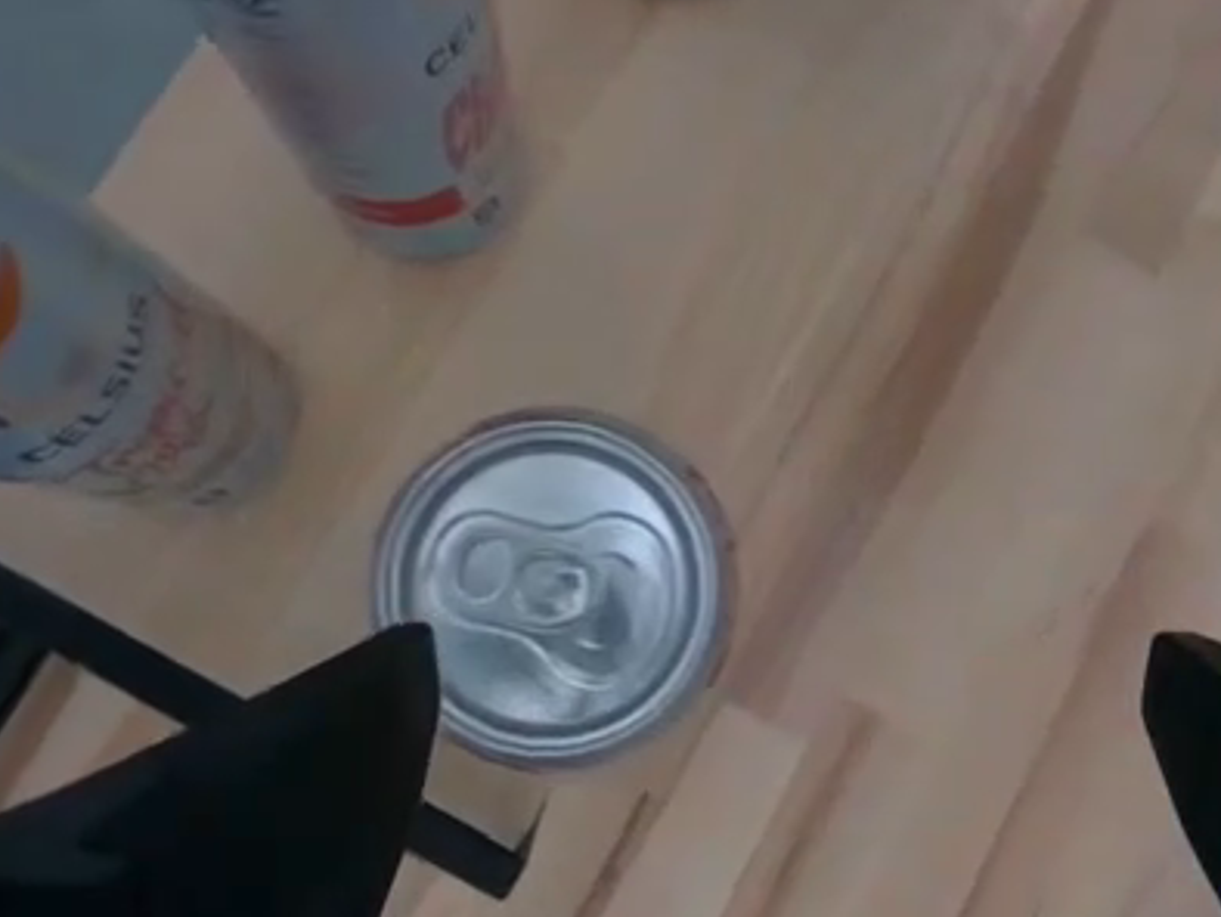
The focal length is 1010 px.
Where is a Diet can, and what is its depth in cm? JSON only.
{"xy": [553, 546], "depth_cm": 16.3}
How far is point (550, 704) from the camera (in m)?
0.16
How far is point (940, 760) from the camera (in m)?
0.44
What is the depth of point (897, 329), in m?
0.46
